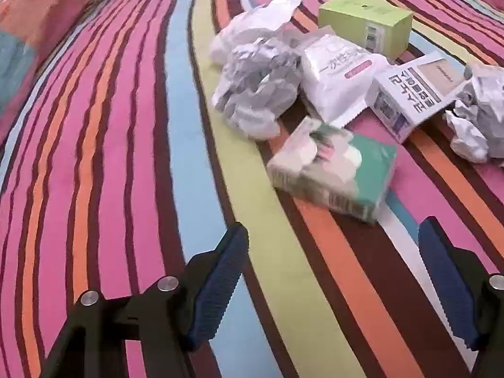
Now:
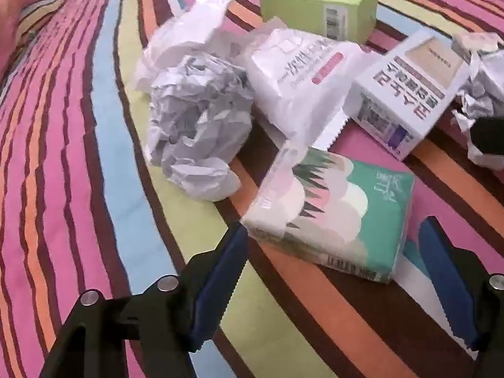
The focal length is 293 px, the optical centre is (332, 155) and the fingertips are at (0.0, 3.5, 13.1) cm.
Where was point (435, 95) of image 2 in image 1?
[433, 99]
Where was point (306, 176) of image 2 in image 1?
[319, 139]
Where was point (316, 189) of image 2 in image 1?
[325, 147]
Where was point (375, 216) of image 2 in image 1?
[366, 168]
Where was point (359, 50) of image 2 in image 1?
[385, 61]
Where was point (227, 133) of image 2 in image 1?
[279, 95]
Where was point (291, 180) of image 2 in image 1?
[308, 140]
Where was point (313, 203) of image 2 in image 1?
[322, 155]
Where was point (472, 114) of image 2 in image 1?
[460, 115]
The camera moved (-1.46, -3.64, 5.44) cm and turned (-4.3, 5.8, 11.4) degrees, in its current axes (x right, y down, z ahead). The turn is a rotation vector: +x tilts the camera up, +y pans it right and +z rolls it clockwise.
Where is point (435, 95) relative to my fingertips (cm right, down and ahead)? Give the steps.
Same point in image 1: (433, 99)
Lens distortion: small
With the camera's turn undone = (433, 99) rotated by (4.3, -5.8, -11.4) degrees = (388, 62)
Parallax in x = 388 - 435 = -47 px
Pixels from centre = 388 - 332 = 56 px
Depth = (focal length * move right - pixels from centre * move ahead) / parallax = (293 * (-1.46) - 56 * 5.44) / (-47) = (-427.78 - 304.64) / (-47) = -732.42 / (-47) = 15.6 cm
Right of the camera: about 5.8 cm
Down from the camera: about -3.4 cm
From the fingertips = (right, down, depth) - fingertips = (5.8, -3.4, 15.6) - (0.0, 3.5, 13.1) = (5.8, -6.9, 2.5) cm
Would closing now pinch that exact spot? no
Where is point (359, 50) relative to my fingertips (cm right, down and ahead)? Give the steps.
Same point in image 1: (385, 61)
Lens distortion: small
With the camera's turn undone = (385, 61) rotated by (4.3, -5.8, -11.4) degrees = (334, 31)
Parallax in x = 334 - 359 = -25 px
Pixels from centre = 334 - 332 = 2 px
Depth = (focal length * move right - pixels from centre * move ahead) / parallax = (293 * (-1.46) - 2 * 5.44) / (-25) = (-427.78 - 10.88) / (-25) = -438.66 / (-25) = 17.5 cm
Right of the camera: about 1.7 cm
Down from the camera: about -6.6 cm
From the fingertips = (right, down, depth) - fingertips = (1.7, -6.6, 17.5) - (0.0, 3.5, 13.1) = (1.7, -10.1, 4.4) cm
Would closing now pinch that exact spot? no
